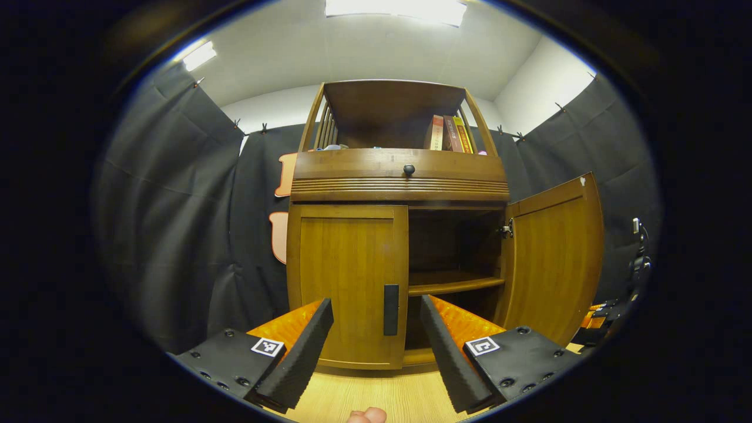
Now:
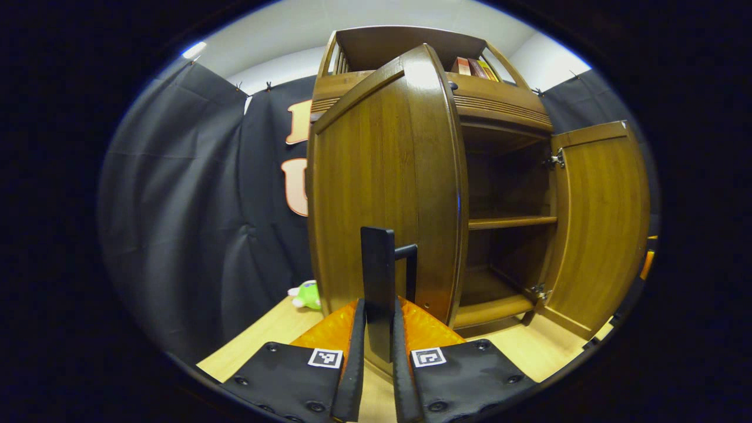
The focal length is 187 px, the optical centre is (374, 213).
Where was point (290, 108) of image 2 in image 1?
[281, 158]
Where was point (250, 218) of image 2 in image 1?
[238, 259]
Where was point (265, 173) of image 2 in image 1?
[254, 219]
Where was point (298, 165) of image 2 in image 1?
[283, 218]
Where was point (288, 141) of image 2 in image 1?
[276, 193]
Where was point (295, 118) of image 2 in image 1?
[284, 170]
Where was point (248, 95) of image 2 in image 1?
[244, 134]
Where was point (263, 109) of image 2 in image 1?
[257, 153]
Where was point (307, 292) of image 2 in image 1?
hidden
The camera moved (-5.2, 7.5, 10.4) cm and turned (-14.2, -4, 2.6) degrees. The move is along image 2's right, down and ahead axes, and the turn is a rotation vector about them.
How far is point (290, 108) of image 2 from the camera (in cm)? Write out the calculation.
In image 1: (281, 158)
Lens distortion: too large to triangulate
Estimated depth ~ 83.4 cm
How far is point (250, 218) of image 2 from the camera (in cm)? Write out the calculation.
In image 1: (238, 259)
Lens distortion: too large to triangulate
Estimated depth ~ 85.6 cm
